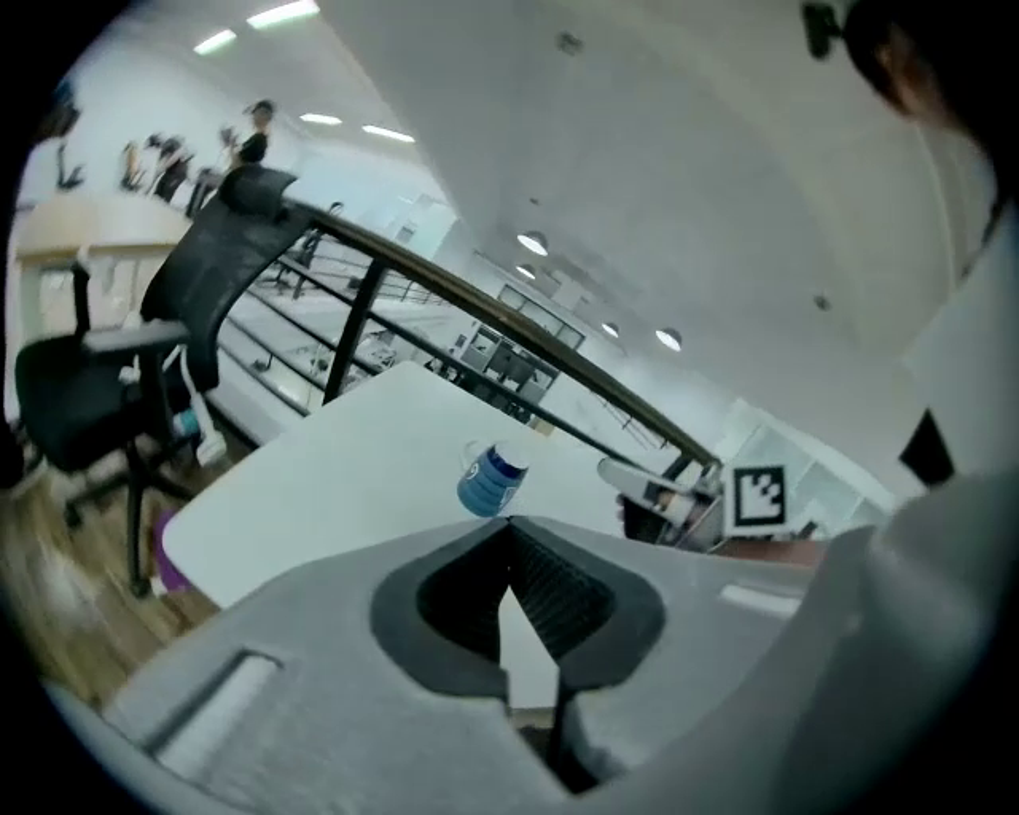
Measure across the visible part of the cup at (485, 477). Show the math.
Real size ≈ 7.5 cm
Opposite edges: (464, 474), (519, 483)
Size in pixels = √((519 − 464)² + (483 − 474)²) = 56 px
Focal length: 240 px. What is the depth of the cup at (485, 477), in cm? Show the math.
Depth = focal length × real size / size in pixels = 240 × 7.5 / 56 = 32.1 cm
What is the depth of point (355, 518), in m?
0.217
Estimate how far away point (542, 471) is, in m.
0.535
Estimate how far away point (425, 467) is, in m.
0.345
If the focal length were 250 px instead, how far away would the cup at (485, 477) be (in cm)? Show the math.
Depth = focal length × real size / size in pixels = 250 × 7.5 / 56 = 33.5 cm
